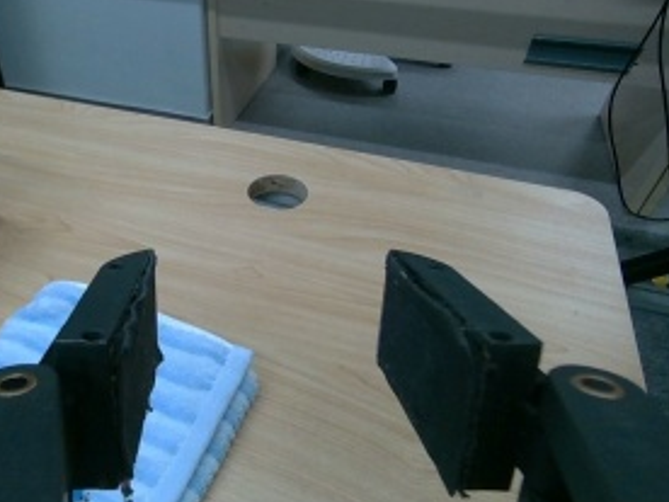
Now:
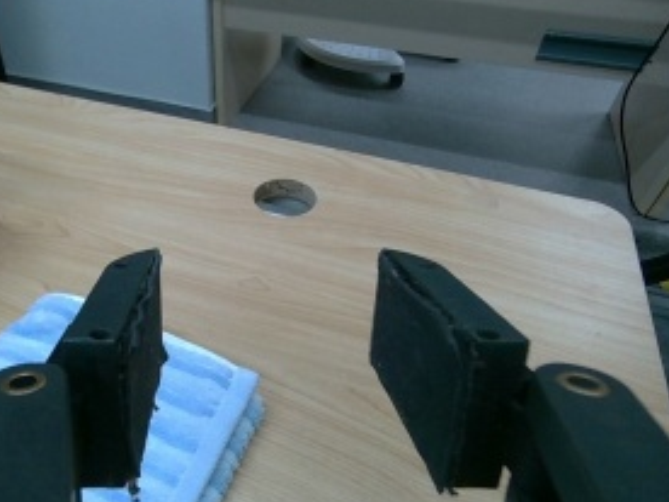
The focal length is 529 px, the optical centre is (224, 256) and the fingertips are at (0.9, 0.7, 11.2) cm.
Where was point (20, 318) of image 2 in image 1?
[26, 305]
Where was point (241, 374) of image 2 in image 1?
[236, 352]
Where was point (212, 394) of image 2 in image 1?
[208, 369]
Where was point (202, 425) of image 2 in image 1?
[200, 398]
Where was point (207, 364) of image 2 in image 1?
[204, 343]
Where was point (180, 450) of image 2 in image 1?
[179, 421]
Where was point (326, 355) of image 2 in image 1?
[317, 335]
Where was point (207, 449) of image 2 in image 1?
[204, 420]
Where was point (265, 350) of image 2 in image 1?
[259, 332]
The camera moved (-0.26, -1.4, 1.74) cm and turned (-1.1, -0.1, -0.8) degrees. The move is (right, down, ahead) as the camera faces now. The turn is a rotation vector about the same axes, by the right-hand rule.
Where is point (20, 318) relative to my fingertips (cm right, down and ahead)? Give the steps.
Match in image 1: (26, 305)
Lens distortion: small
With the camera's turn undone = (26, 305) rotated by (1.1, 0.1, 0.8) degrees = (27, 292)
Shift in y = 292 - 318 = -26 px
Pixels from centre = 292 - 256 = 36 px
Depth = (focal length × move down - pixels from centre × move ahead) / shift = (529 × (-1.4) - 36 × 1.74) / (-26) = (-740.6 - 62.64) / (-26) = -803.24 / (-26) = 30.9 cm
Right of the camera = (x - centre x) × depth / focal length = (20 - 224) × 30.9 / 529 = -11.9 cm
Down from the camera = (y - centre y) × depth / focal length = (318 - 256) × 30.9 / 529 = 3.6 cm
Offset = (right, down, depth) - fingertips = (-11.9, 3.6, 30.9) - (0.9, 0.7, 11.2) = (-12.8, 2.9, 19.7) cm
Would closing now pinch that exact spot? no
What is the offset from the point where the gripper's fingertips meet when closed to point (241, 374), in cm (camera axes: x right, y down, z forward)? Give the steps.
Match in image 1: (236, 352)
Lens distortion: small
With the camera's turn undone = (236, 352) rotated by (1.1, 0.1, 0.8) degrees = (236, 342)
Shift in y = 342 - 374 = -32 px
Pixels from centre = 342 - 256 = 86 px
Depth = (focal length × move down - pixels from centre × move ahead) / shift = (529 × (-1.4) - 86 × 1.74) / (-32) = (-740.6 - 149.64) / (-32) = -890.24 / (-32) = 27.8 cm
Right of the camera = (x - centre x) × depth / focal length = (241 - 224) × 27.8 / 529 = 0.9 cm
Down from the camera = (y - centre y) × depth / focal length = (374 - 256) × 27.8 / 529 = 6.2 cm
Offset = (right, down, depth) - fingertips = (0.9, 6.2, 27.8) - (0.9, 0.7, 11.2) = (0.0, 5.5, 16.6) cm
Would closing now pinch that exact spot? no
